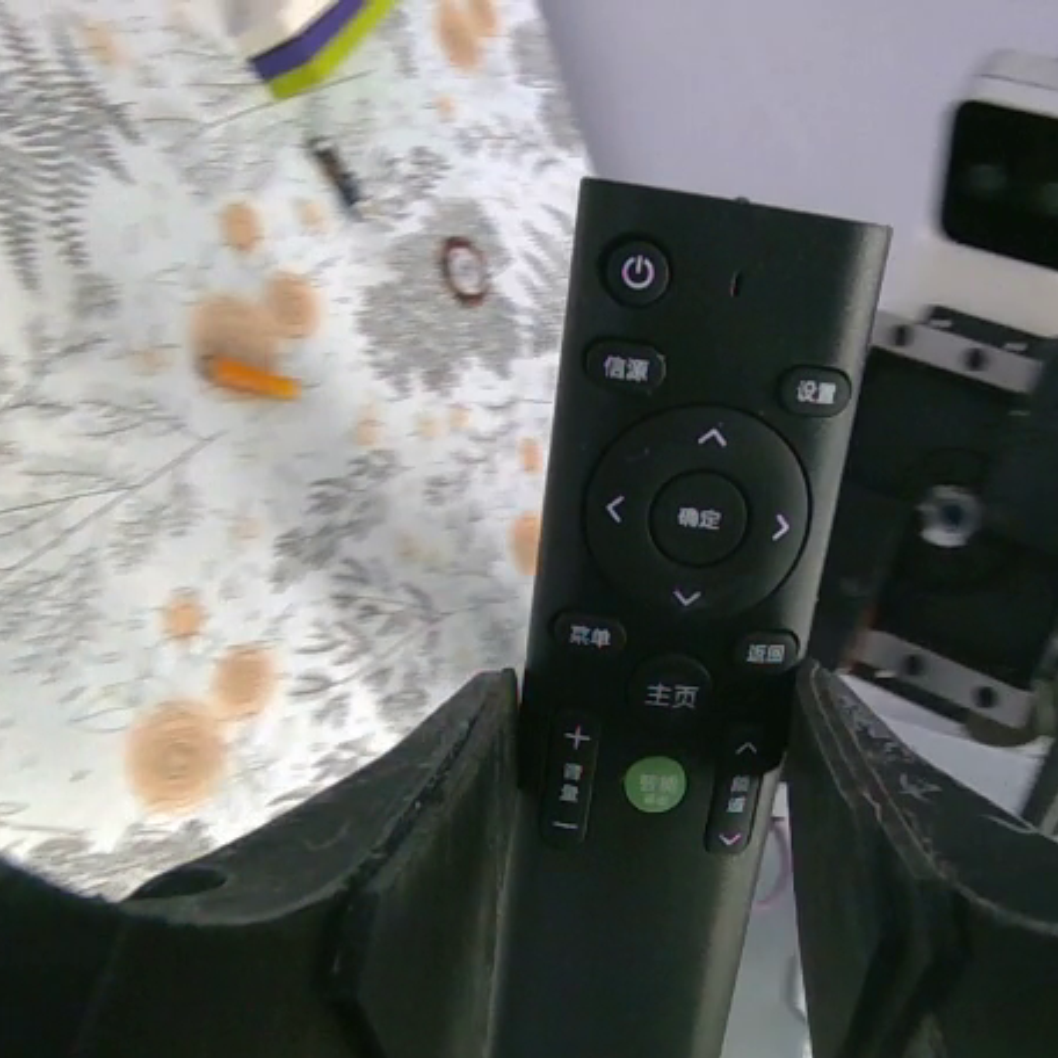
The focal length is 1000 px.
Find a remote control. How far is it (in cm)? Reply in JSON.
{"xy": [725, 288], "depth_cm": 12.5}
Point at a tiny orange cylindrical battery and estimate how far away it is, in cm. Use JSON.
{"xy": [233, 372], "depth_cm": 41.5}
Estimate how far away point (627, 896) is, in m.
0.138
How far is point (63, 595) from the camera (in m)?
0.349
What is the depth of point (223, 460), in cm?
41.5
